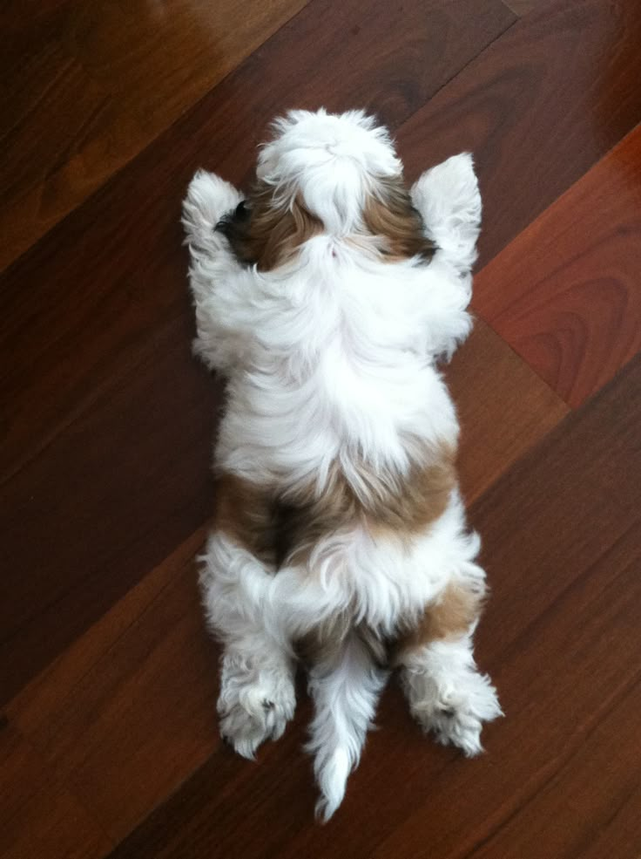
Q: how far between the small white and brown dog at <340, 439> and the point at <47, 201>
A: 28.6 cm
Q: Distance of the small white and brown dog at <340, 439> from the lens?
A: 69.5 cm
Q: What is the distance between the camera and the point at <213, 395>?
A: 81.9 cm
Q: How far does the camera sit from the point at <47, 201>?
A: 84.5 cm
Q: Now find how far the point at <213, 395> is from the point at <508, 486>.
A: 19.2 cm
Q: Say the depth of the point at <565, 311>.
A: 80.8 cm
